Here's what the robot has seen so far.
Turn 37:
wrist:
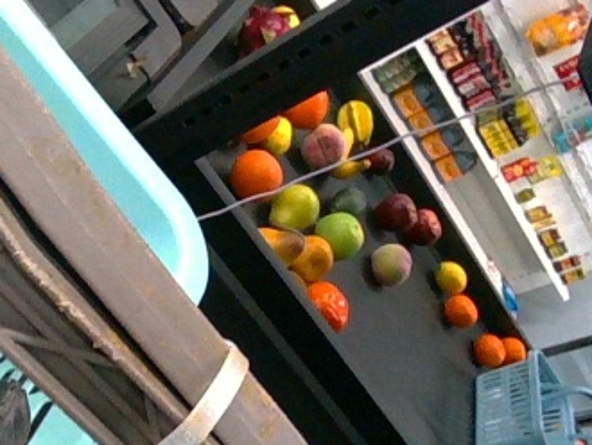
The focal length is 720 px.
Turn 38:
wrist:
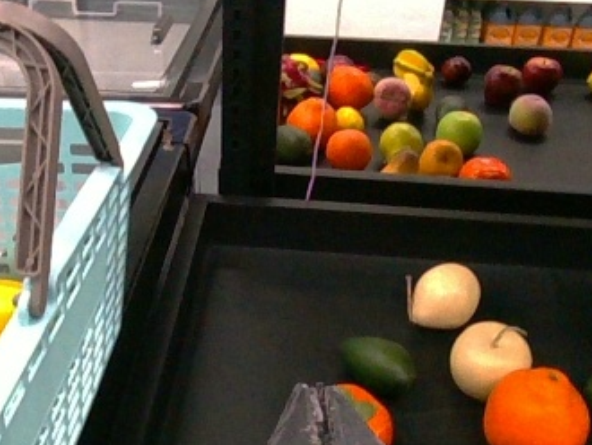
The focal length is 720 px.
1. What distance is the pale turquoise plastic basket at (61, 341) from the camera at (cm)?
39.7
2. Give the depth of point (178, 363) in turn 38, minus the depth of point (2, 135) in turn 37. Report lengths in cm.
67.9
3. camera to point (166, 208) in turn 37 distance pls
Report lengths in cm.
32.3
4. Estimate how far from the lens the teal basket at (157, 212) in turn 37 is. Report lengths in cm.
32.3
